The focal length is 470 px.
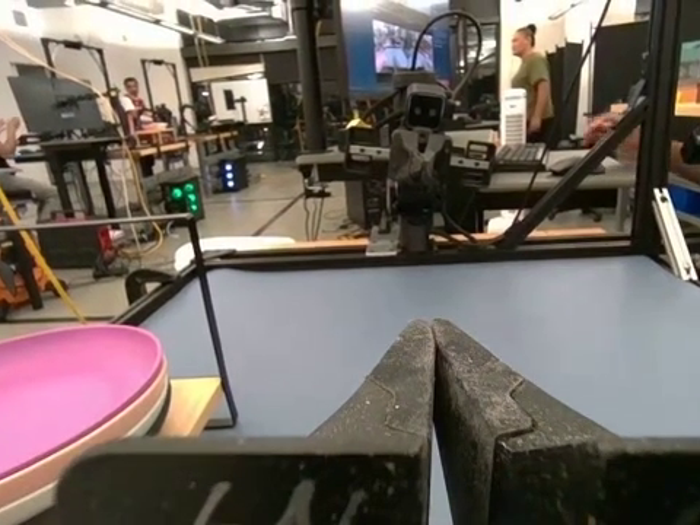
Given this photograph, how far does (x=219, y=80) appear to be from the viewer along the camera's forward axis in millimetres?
4933

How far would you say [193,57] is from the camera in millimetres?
4917

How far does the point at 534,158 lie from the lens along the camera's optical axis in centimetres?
119.4

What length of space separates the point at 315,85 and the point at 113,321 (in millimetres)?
772

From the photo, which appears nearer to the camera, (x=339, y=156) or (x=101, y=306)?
(x=339, y=156)

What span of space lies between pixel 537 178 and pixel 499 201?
4.12 inches

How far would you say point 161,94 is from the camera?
4826 mm

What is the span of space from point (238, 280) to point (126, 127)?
4.281m

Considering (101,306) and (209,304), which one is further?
(101,306)

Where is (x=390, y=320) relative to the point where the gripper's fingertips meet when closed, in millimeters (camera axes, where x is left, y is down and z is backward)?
(-30, 49, -454)

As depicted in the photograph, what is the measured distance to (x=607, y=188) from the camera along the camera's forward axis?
0.966 meters

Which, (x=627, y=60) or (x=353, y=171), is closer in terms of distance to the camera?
(x=353, y=171)

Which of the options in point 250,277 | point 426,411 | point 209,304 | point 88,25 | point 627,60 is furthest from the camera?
point 88,25

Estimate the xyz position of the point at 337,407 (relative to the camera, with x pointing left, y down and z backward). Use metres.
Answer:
(0.010, 0.125, -0.407)

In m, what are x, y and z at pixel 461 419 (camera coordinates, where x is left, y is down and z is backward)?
(-0.018, 0.025, -0.074)

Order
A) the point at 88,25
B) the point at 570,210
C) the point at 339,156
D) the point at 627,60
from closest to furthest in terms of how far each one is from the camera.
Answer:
the point at 570,210 < the point at 339,156 < the point at 627,60 < the point at 88,25

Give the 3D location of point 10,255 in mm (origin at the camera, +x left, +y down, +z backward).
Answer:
(2210, -42, -3256)

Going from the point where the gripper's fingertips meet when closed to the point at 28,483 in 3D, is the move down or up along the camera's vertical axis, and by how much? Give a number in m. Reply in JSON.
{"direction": "down", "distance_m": 0.078}

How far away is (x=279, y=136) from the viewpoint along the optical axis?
5.081 meters

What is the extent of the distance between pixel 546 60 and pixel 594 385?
3598 mm

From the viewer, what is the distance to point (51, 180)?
3884mm

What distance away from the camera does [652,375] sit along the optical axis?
0.397m

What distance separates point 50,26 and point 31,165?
4.762 ft

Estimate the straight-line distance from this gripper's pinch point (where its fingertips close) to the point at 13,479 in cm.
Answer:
20.9

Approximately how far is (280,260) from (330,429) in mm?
745

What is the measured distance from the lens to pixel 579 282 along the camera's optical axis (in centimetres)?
62.1

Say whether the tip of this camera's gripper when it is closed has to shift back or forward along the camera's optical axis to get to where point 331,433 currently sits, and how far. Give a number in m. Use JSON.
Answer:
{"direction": "back", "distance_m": 0.049}
